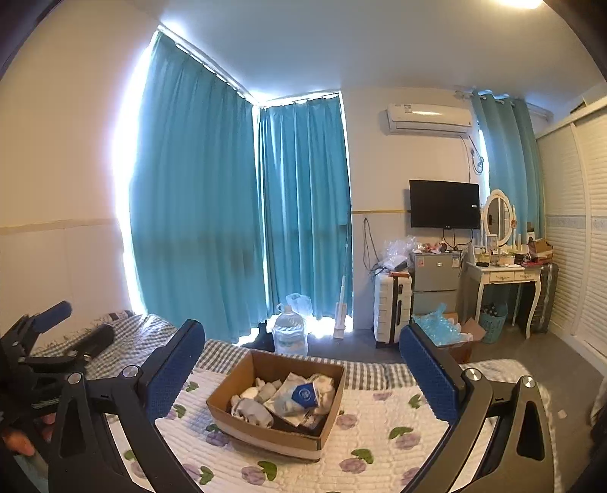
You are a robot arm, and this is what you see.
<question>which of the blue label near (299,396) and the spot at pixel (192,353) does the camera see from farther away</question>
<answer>the blue label near (299,396)</answer>
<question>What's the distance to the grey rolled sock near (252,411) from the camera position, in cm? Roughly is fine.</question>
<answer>35 centimeters</answer>
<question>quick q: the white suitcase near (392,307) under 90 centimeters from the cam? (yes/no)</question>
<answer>no</answer>
